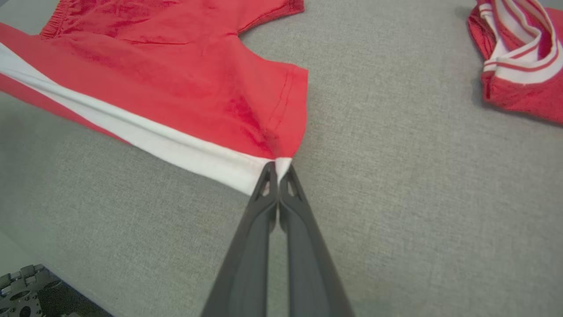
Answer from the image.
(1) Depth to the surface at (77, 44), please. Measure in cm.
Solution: The surface at (77, 44) sits 23 centimeters from the camera.
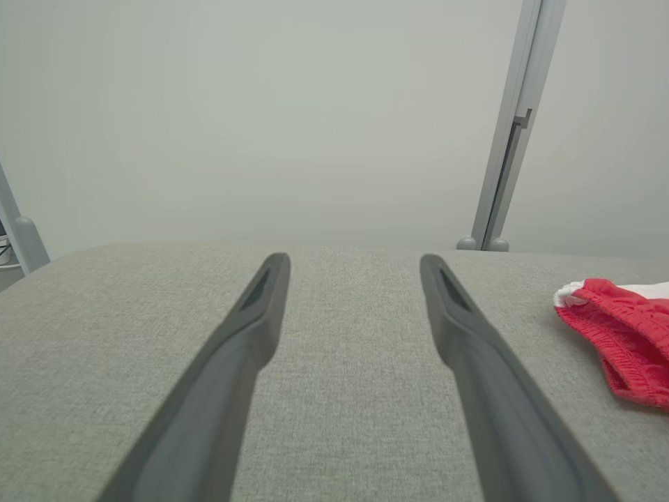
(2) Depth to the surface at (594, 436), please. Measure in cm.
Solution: The surface at (594, 436) sits 20 centimeters from the camera.
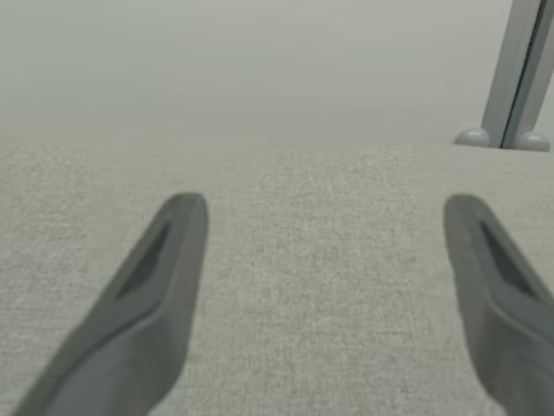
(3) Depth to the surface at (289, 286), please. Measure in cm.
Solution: The surface at (289, 286) sits 26 centimeters from the camera.
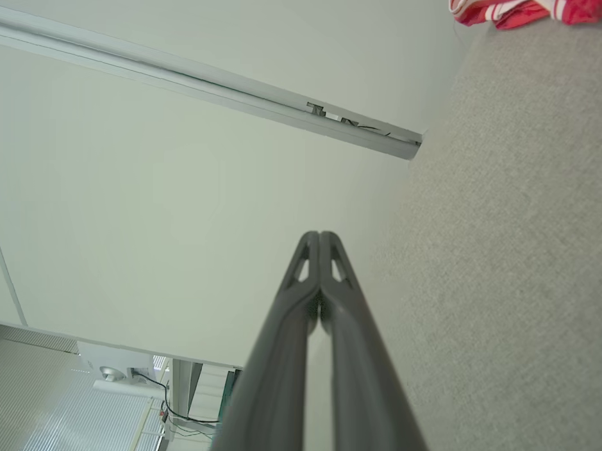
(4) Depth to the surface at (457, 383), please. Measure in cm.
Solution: The surface at (457, 383) sits 21 centimeters from the camera.
